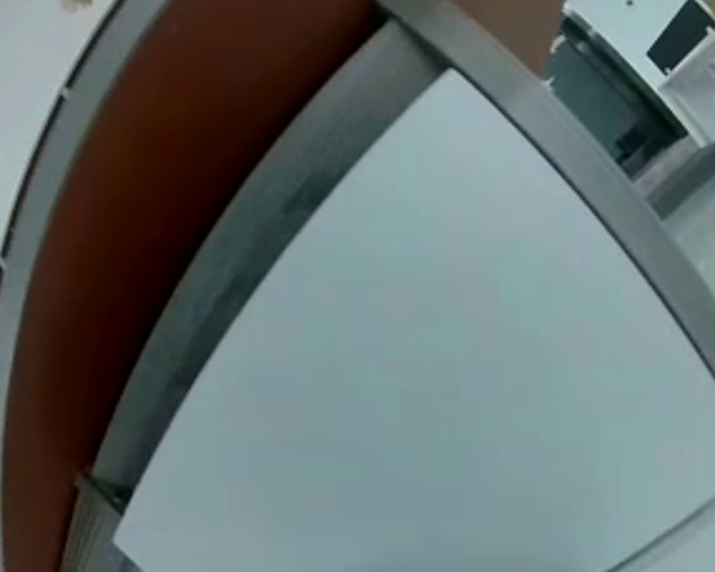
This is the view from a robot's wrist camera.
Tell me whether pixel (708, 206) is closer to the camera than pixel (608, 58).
yes
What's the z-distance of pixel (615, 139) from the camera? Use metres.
Around 2.50 m.
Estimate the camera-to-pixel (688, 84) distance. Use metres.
Depth: 2.15 m.
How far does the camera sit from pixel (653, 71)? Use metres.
Approximately 2.31 m.
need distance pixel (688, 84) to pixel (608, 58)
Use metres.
Around 0.63 m, point to point.
